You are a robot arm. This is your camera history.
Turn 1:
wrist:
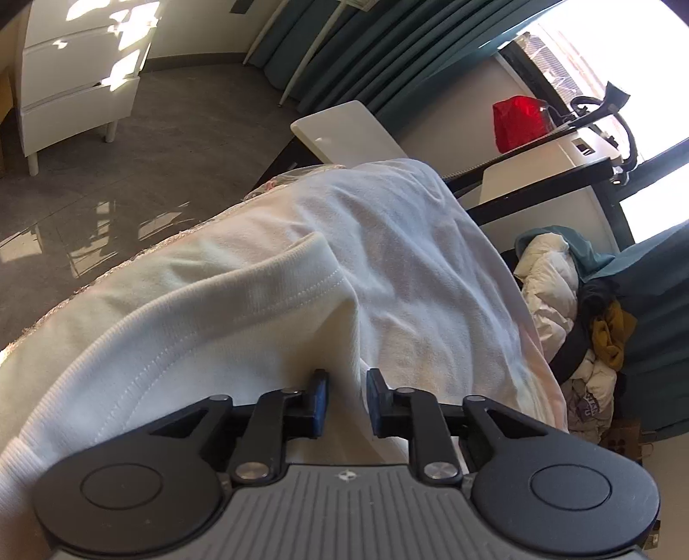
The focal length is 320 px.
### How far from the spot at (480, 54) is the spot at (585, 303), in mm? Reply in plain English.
Straight-line distance, the spot at (585, 303) to the spot at (480, 54): 1007 mm.

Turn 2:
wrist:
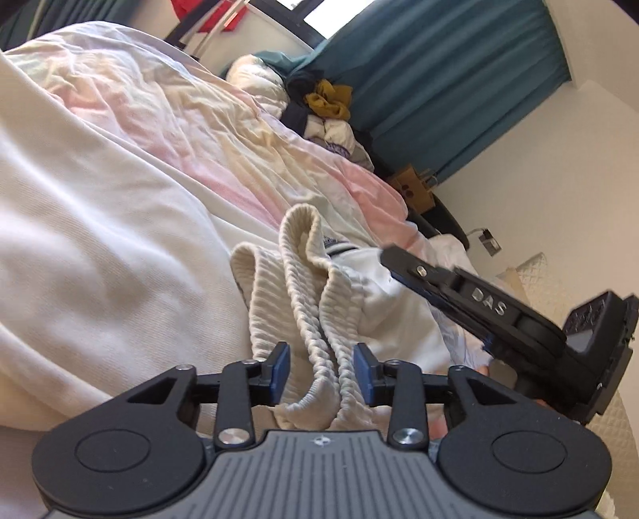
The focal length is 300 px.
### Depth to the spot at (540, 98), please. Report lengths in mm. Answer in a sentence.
The range from the camera to the spot at (540, 98) is 1555 mm.

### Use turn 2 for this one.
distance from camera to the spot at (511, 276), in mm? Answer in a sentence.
The distance from the camera to the spot at (511, 276) is 1412 mm.

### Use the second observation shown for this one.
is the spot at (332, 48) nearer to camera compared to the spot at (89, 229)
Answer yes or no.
no

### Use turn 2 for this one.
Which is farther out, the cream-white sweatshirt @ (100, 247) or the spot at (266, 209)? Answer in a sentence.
In terms of distance to the camera, between the cream-white sweatshirt @ (100, 247) and the spot at (266, 209) the larger belongs to the spot at (266, 209).

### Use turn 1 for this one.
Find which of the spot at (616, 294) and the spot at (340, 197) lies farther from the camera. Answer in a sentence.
Depth comparison of the spot at (616, 294) and the spot at (340, 197): the farther is the spot at (616, 294).

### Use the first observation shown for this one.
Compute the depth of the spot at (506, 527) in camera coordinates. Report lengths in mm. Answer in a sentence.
The camera is separated from the spot at (506, 527) by 40 mm.

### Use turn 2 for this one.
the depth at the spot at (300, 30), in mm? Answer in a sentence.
The range from the camera to the spot at (300, 30) is 1223 mm.

